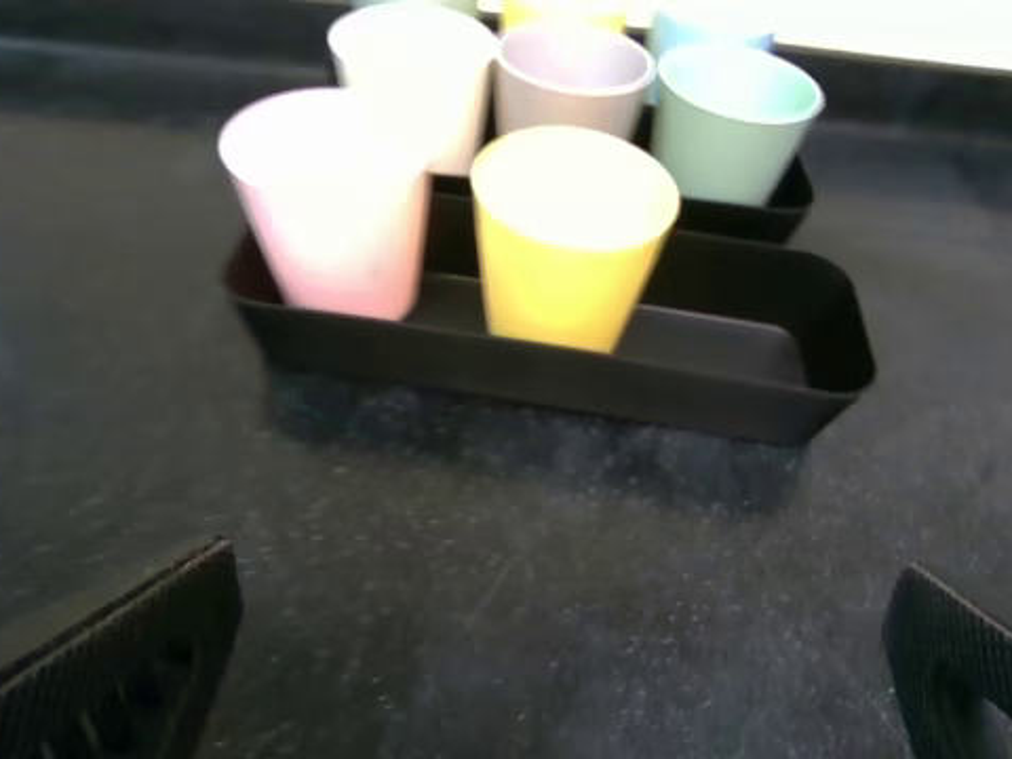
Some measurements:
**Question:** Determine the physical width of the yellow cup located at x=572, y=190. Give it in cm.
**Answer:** 6.9 cm

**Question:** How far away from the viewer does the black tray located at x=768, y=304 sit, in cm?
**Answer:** 34.3 cm

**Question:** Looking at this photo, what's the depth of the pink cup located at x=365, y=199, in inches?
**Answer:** 10.0 in

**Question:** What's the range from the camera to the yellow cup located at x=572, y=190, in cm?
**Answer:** 29.0 cm

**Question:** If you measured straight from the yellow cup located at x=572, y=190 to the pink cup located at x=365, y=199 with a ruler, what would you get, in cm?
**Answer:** 8.8 cm

